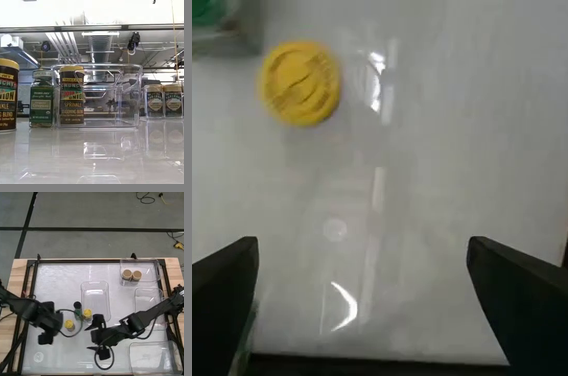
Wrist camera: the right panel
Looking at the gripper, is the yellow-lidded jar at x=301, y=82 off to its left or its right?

left

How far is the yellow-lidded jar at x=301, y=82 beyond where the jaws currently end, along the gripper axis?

~9.7 centimetres

